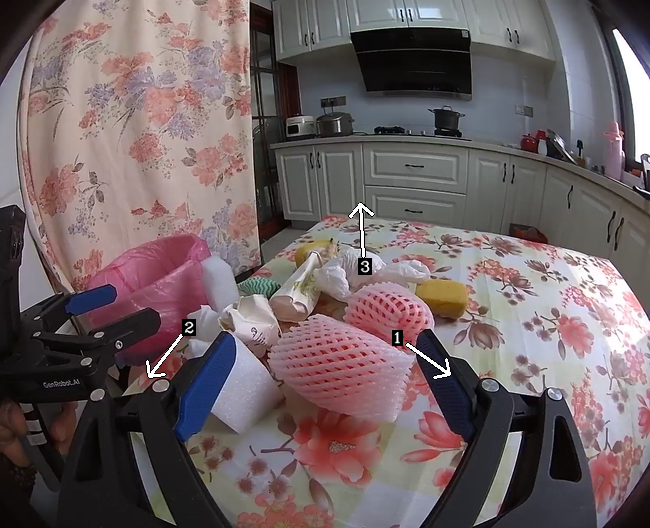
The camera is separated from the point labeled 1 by 7.7cm.
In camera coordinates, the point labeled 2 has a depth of 23.5cm.
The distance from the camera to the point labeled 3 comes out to 183.3cm.
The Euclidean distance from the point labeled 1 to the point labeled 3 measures 184.4cm.
